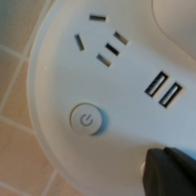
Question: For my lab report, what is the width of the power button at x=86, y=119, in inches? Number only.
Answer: 0.6

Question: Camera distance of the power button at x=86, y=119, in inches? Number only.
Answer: 4.7

